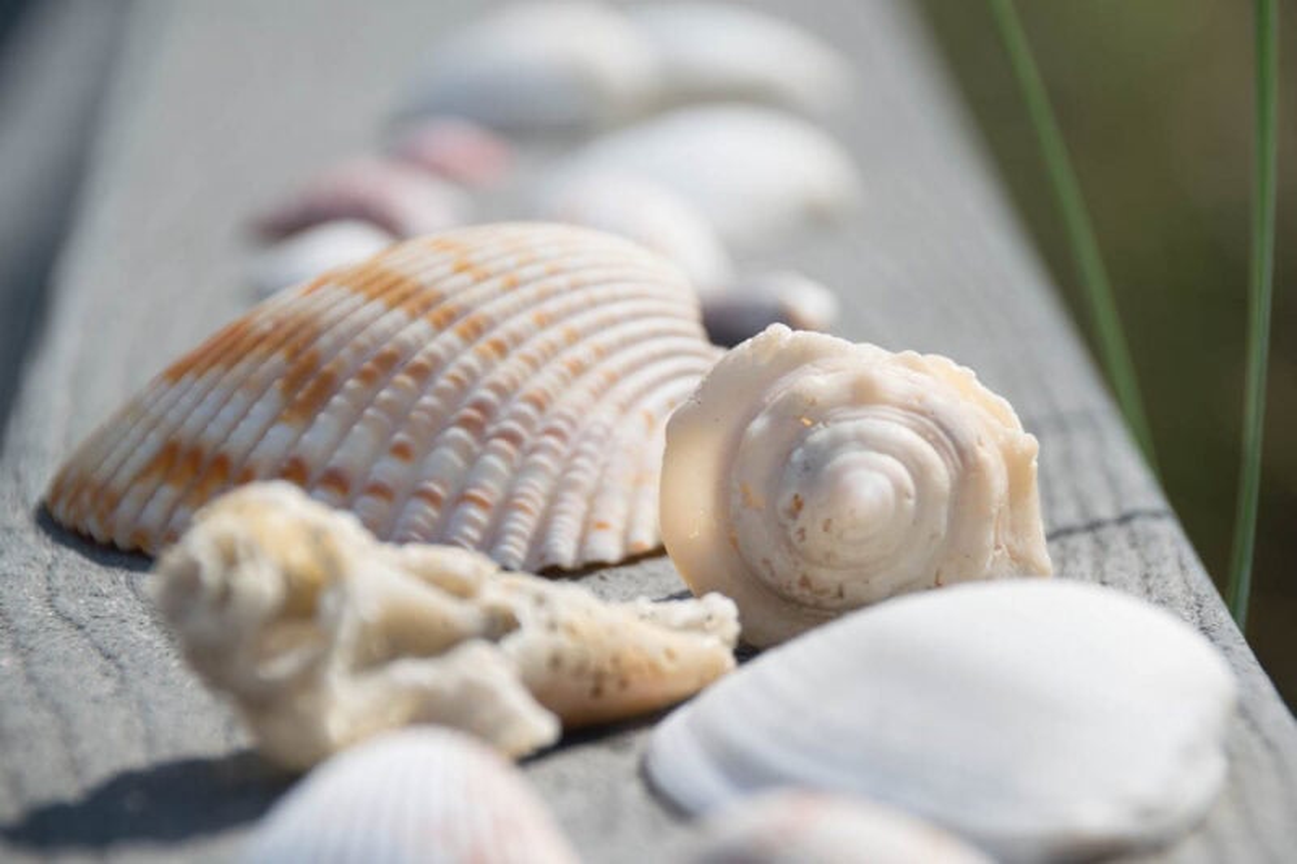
Input: Quick one: depth of the seashell near (427, 399)? Roughly is fine.
Output: Around 31 cm.
